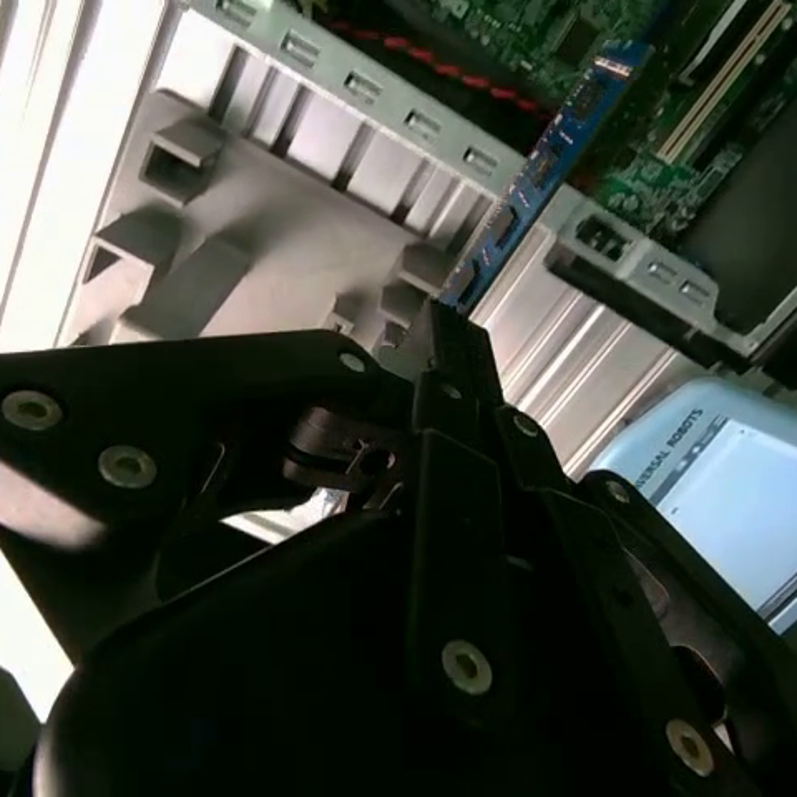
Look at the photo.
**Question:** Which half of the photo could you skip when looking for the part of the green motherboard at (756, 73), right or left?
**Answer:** left

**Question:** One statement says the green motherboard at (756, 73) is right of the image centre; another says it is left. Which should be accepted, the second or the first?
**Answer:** the first

